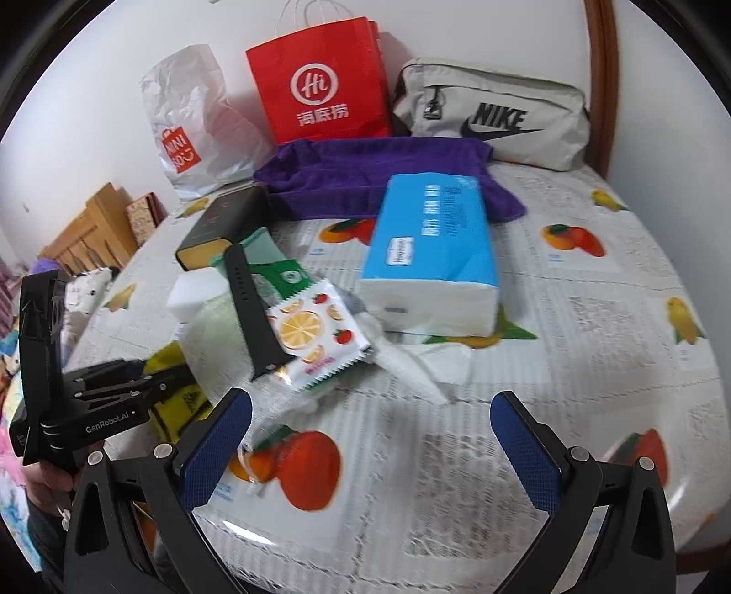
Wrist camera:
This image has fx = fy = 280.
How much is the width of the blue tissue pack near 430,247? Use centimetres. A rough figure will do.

It's about 8 cm across.

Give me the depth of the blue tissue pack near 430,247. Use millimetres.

177 mm from the camera.

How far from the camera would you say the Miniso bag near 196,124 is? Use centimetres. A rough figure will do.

Estimated at 35 cm.

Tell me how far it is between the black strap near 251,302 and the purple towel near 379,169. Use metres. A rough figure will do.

They're about 0.32 m apart.

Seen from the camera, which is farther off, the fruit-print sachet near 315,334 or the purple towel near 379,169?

The purple towel, by depth.

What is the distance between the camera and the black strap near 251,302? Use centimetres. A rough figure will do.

It's roughly 19 cm from the lens.

